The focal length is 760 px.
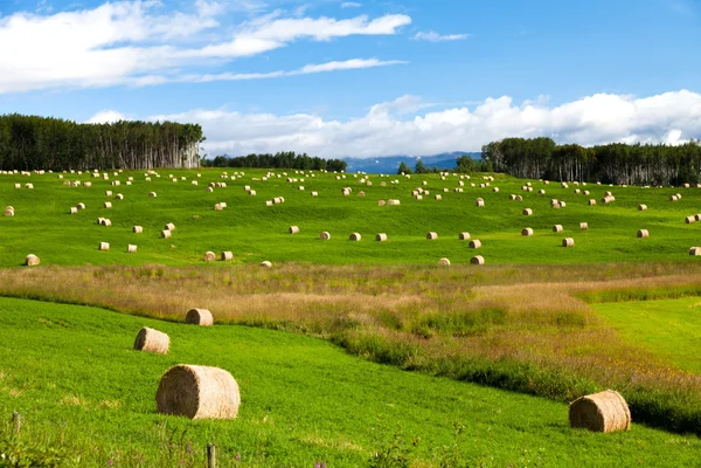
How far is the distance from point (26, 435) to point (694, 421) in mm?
19854

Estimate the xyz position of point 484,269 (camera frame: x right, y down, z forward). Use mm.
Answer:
(9644, 2569, 54438)

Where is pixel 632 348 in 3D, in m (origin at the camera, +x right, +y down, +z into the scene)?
(12.40, 5.01, 33.19)

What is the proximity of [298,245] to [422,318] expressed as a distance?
32.3 meters

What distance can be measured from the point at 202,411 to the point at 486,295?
26.8 m

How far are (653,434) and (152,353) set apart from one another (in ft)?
58.3

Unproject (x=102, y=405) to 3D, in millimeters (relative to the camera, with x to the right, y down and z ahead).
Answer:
(-6606, 4555, 20094)

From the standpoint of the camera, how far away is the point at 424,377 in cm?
3020

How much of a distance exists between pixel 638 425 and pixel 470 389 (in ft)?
20.7

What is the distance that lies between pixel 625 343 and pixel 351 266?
27.2 m

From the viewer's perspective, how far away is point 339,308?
41.5 m

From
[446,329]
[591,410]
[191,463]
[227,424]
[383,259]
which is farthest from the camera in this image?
[383,259]

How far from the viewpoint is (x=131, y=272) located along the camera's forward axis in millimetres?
52125

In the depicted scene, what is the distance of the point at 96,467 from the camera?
12430mm

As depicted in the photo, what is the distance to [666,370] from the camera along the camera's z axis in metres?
29.6

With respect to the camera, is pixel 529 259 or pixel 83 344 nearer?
pixel 83 344

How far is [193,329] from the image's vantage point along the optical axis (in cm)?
3581

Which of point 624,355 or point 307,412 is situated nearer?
point 307,412

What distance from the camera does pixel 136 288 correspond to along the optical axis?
45.1 meters

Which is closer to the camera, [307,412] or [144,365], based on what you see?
[307,412]

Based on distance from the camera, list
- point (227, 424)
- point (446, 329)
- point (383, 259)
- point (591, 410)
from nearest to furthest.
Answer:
1. point (227, 424)
2. point (591, 410)
3. point (446, 329)
4. point (383, 259)

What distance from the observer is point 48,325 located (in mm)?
34094

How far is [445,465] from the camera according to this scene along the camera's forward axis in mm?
12758
